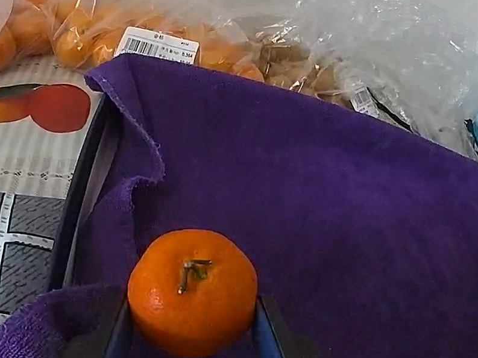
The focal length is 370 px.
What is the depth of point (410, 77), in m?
0.32
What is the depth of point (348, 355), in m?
0.16
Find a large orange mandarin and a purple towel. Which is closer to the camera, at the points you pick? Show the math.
Large orange mandarin: pixel (192, 287), depth ≈ 9.6 cm
Purple towel: pixel (377, 235), depth ≈ 21.8 cm
Depths: 9.6 < 21.8
Closer: large orange mandarin
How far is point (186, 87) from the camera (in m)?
0.22
